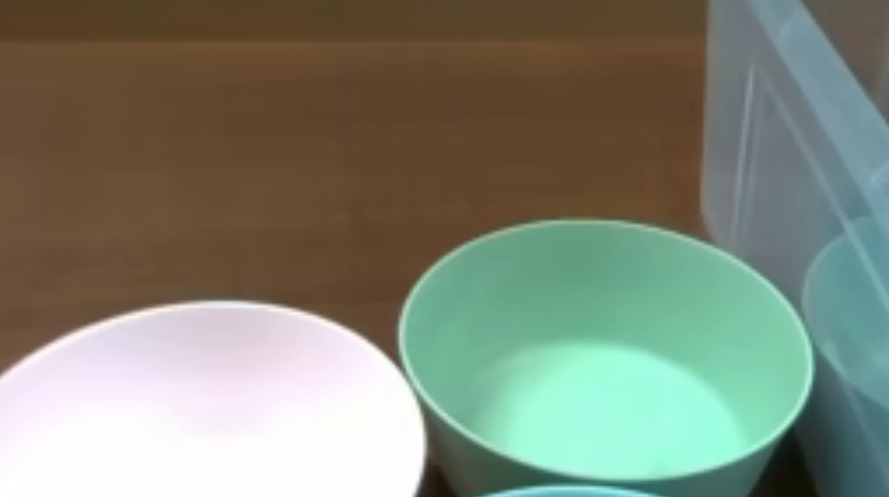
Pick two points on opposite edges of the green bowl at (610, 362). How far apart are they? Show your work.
True size ≈ 11.7 cm
Opposite edges: (399, 347), (810, 380)
Apparent size = √((810 − 399)² + (380 − 347)²) = 412 px
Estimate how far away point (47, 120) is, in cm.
51.8
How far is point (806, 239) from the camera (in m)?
0.33
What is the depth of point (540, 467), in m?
0.28
